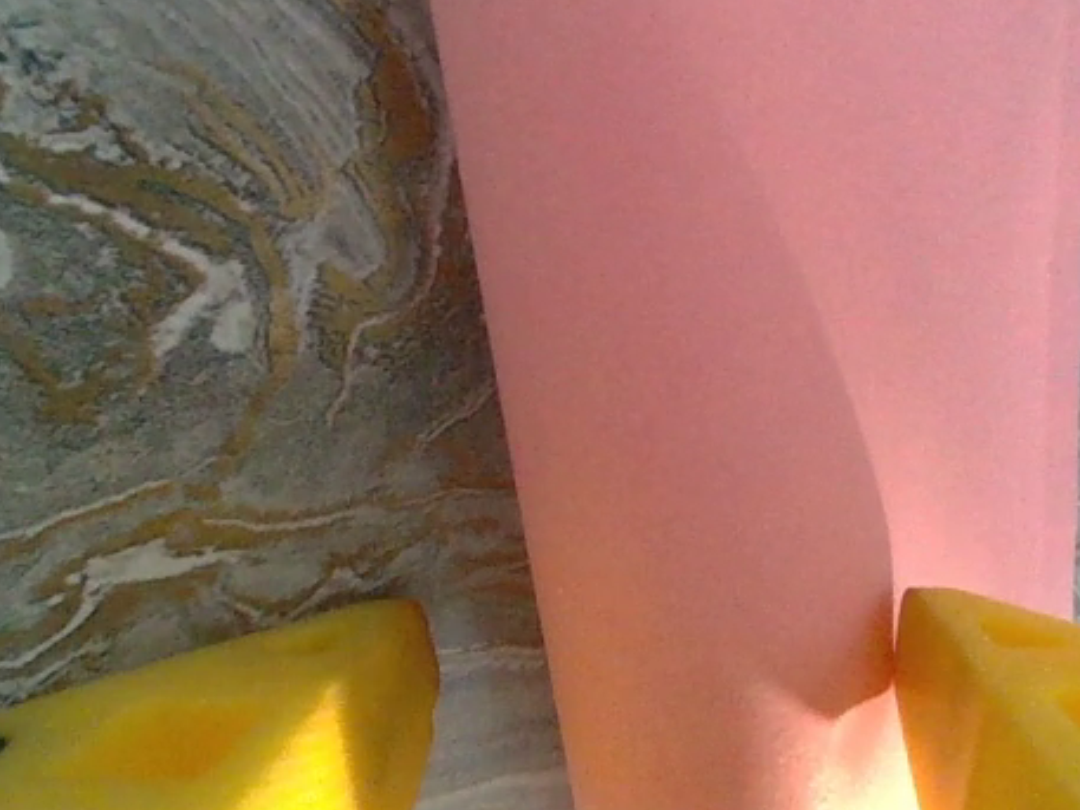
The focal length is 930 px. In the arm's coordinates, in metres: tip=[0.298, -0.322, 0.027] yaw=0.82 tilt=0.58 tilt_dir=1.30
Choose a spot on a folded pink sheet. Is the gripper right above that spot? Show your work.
Folded pink sheet: at (747, 199)
Spot straight below the gripper: (642, 632)
Offset right in the picture ~ 0.011 m
Offset up in the picture ~ 0.044 m
Picture right, in the arm's axes = (cos(yaw), sin(yaw)) = (cos(0.82), sin(0.82)) = (0.682, 0.731)
Picture up, in the arm's axes = (-sin(yaw), cos(yaw)) = (-0.731, 0.682)
Move = offset right * picture right + offset up * picture up = 0.011 * (0.682, 0.731) + 0.044 * (-0.731, 0.682) = (-0.025, 0.038) m
Goal = tip + move = (0.298, -0.322) + (-0.025, 0.038) = (0.273, -0.284) m
Distance to move = sqrt((-0.025)**2 + 0.038**2) = 0.045 m
Lined up (within 0.02 m)? 0.045 >= 0.02, so no
